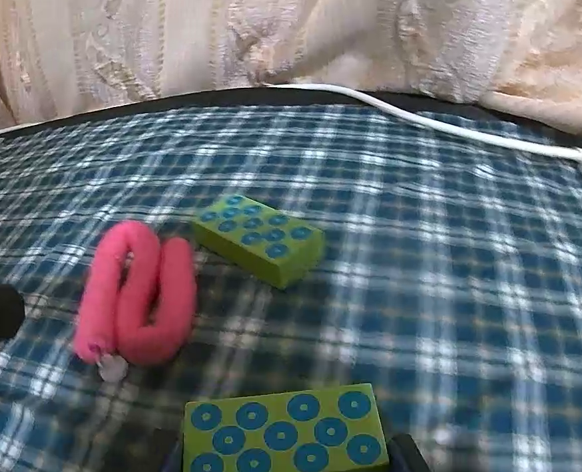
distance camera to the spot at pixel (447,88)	32 cm
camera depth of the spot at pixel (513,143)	27 cm
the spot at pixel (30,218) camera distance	26 cm
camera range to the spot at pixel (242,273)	19 cm
